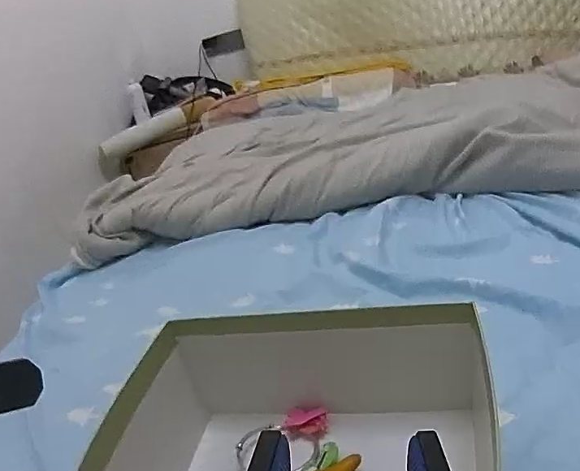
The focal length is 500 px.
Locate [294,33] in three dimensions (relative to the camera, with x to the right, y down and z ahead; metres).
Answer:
(0.002, -0.756, 1.760)

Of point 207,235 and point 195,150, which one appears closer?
point 207,235

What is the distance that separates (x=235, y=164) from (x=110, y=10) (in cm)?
122.6

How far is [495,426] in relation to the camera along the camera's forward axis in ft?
0.740

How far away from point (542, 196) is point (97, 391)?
0.651 metres

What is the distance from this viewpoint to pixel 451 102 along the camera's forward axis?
1.094m

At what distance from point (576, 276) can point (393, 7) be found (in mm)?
1437

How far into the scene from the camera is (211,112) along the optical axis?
1596 mm

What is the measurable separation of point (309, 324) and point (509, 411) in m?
0.176

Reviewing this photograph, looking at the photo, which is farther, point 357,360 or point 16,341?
point 16,341

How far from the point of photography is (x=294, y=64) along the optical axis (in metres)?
1.800

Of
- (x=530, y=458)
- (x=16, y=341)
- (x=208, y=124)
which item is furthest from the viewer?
(x=208, y=124)

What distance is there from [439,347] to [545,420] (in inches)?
4.29

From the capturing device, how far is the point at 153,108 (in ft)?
6.100

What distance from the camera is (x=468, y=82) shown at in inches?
49.39

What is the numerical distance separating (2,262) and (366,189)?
39.85 inches

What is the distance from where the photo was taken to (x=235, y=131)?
1.257 meters

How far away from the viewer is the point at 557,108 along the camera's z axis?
0.844 m

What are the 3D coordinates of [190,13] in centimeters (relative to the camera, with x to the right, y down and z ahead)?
(-41.7, -91.7, 188.0)

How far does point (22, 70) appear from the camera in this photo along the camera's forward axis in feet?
4.249

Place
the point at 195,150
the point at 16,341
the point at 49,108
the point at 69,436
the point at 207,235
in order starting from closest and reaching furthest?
the point at 69,436
the point at 16,341
the point at 207,235
the point at 195,150
the point at 49,108

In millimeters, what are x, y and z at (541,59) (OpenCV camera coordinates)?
(840, -645, 1504)

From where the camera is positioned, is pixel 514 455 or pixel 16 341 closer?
pixel 514 455
